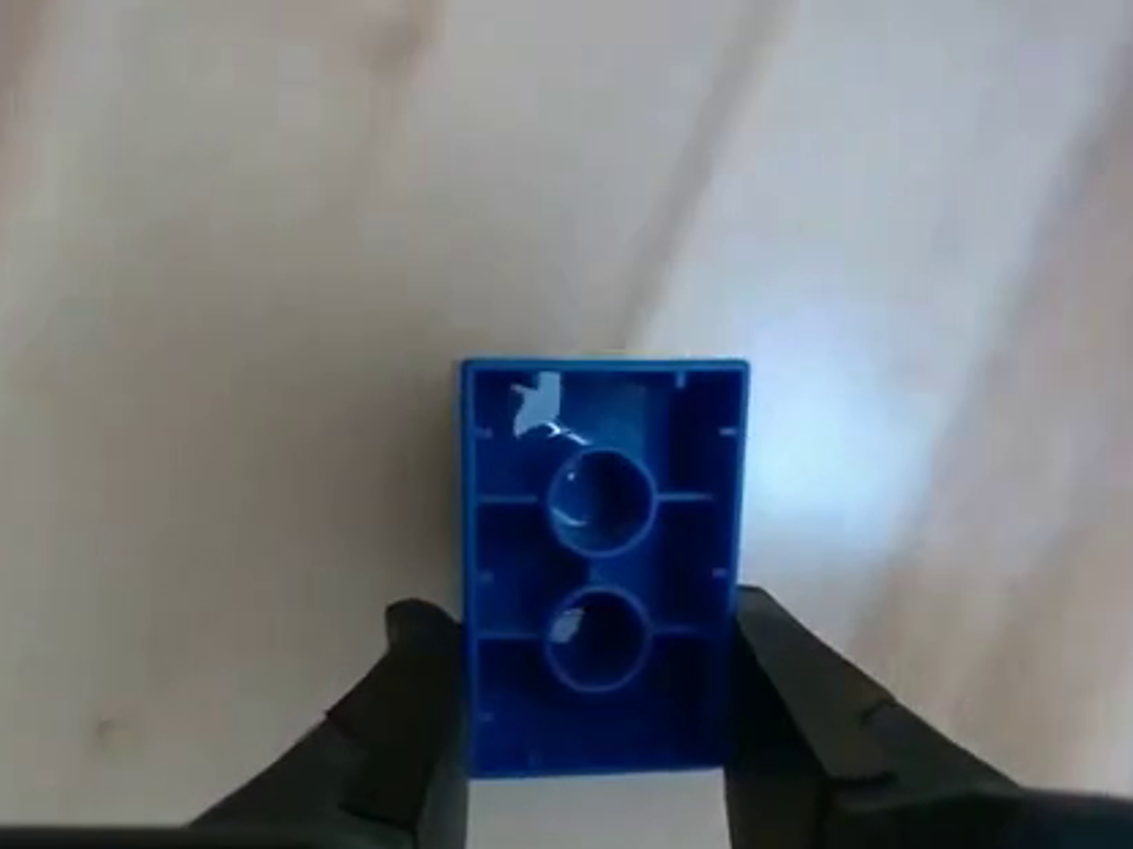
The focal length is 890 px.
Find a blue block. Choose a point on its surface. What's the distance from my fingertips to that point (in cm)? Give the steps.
Where the fingertips would meet: at (547, 647), depth: about 10.9 cm
Blue block: at (599, 438), depth: about 9.9 cm
Forward = object depth - fingertip depth = 9.9 - 10.9 = -1.0 cm
Right of the fingertips: about 0.5 cm
Down from the fingertips: about -2.5 cm
Straight-line distance = sqrt(forward^2 + right^2 + down^2) = sqrt((-1.0)^2 + 0.5^2 + (-2.5)^2) = 2.7 cm
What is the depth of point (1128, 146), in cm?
11.9
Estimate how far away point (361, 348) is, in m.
0.127
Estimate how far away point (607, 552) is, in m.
0.095
